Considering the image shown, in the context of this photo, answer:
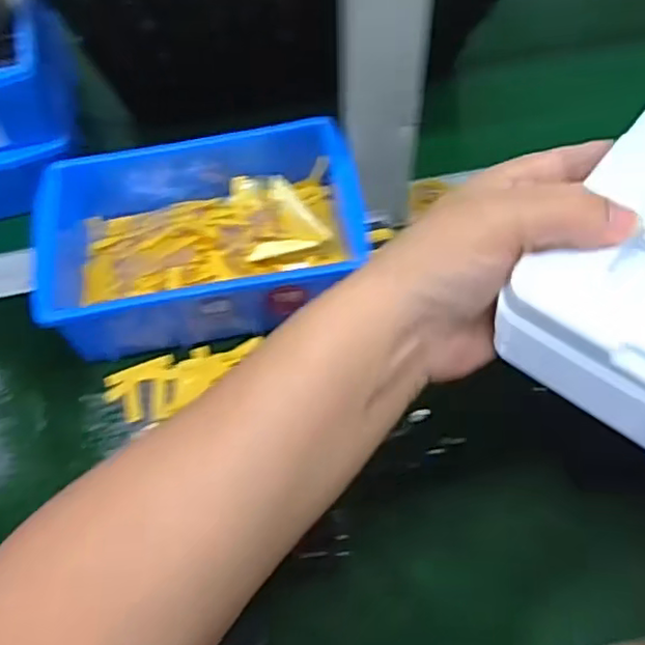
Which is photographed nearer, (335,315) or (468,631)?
(335,315)

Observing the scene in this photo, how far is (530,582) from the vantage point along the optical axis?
0.35m

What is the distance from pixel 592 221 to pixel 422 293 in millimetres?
62

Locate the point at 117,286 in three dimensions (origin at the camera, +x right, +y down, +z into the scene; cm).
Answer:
(-13.8, -2.4, 44.2)

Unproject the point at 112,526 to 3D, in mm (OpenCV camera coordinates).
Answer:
(-75, 72, 234)

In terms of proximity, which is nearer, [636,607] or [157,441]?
[157,441]

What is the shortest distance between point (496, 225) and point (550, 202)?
0.02 metres

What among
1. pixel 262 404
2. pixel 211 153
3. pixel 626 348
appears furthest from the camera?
pixel 211 153

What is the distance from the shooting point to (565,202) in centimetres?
21.8

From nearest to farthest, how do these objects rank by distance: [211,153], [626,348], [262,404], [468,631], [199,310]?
[626,348] → [262,404] → [468,631] → [199,310] → [211,153]

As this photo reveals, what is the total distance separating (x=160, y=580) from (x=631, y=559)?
25.5cm

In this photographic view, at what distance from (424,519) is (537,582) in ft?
0.22

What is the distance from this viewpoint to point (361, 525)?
0.35 m

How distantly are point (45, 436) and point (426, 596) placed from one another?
0.25 metres

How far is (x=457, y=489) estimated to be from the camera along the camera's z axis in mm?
372

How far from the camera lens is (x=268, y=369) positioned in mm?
247

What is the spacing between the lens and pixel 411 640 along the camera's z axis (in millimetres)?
330

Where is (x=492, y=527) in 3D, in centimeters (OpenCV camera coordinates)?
(9.4, 11.4, 36.5)

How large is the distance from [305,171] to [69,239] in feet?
0.56

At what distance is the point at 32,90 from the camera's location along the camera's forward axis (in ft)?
1.44

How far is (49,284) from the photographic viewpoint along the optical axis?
1.309ft

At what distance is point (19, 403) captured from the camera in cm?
41.5

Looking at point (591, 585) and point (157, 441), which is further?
point (591, 585)
